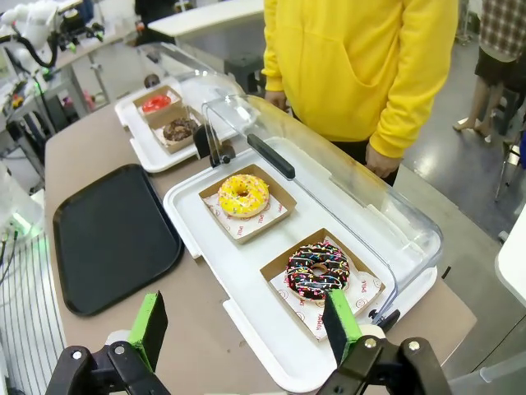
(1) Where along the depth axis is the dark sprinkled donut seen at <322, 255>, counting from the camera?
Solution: Somewhere near 457 millimeters.
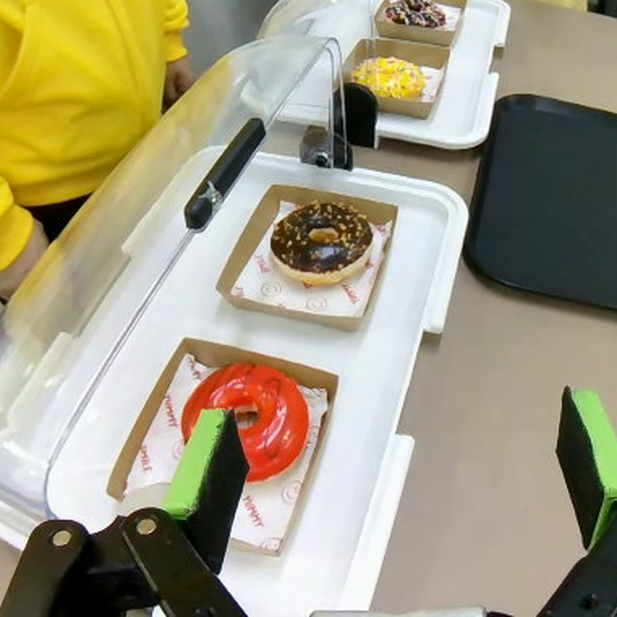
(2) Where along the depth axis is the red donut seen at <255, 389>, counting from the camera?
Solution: Somewhere near 407 millimeters.
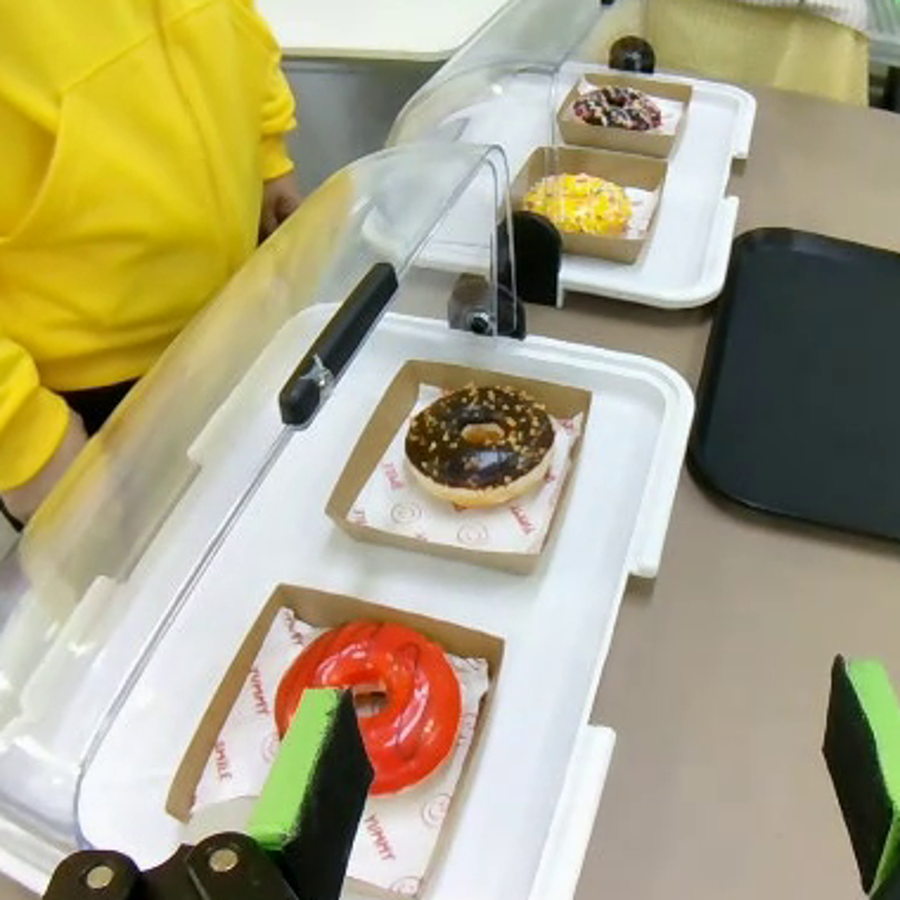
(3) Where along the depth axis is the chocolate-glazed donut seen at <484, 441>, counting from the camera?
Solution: Somewhere near 532 millimeters.
